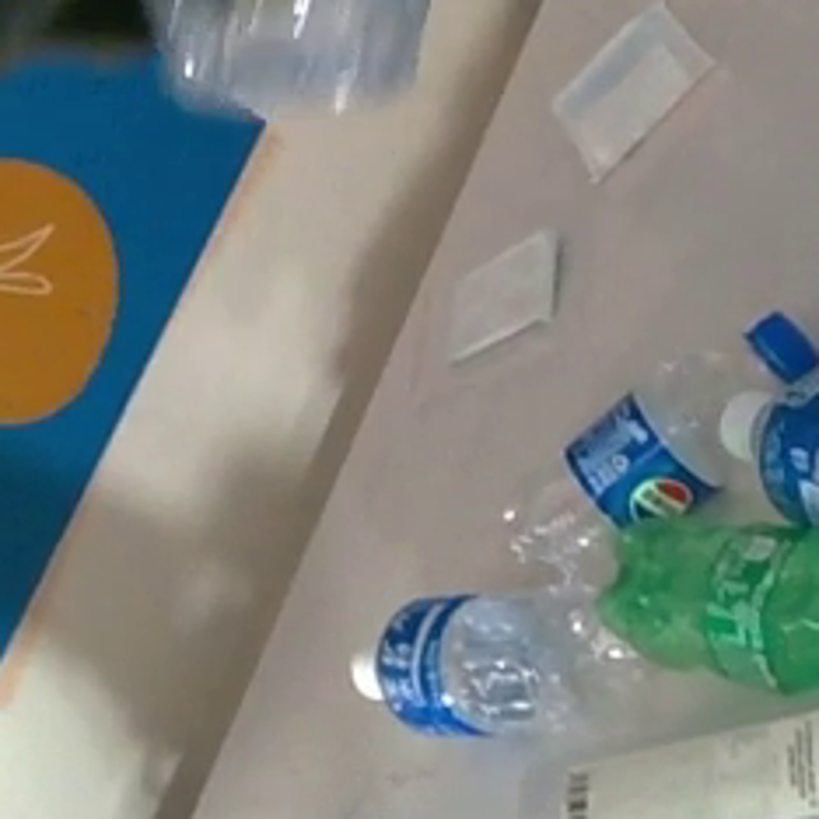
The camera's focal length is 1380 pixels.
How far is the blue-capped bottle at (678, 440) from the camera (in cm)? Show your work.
Actual size ≈ 13.4 cm
Edges: (522, 559), (765, 375)
Apparent size = √((765 − 522)² + (559 − 375)²) = 305 px
Depth = focal length × actual size ÷ apparent size = 1380 × 13.4 ÷ 305 = 60.6 cm
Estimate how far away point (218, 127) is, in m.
0.913
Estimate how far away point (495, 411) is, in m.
0.778
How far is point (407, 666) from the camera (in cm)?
61.9
